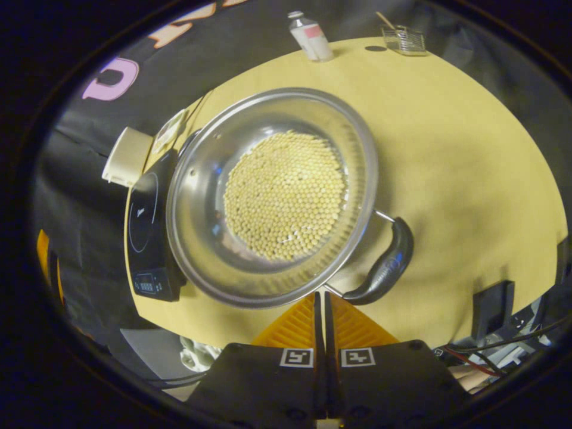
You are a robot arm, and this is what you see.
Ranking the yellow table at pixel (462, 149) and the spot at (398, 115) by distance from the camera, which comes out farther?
spot at (398, 115)

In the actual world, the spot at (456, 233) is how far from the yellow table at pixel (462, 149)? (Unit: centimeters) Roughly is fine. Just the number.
13

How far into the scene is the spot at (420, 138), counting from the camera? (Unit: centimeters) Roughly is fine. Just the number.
18

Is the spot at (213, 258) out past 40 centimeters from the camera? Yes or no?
No

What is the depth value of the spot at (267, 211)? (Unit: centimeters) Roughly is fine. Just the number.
25

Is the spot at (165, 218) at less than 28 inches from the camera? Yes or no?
Yes

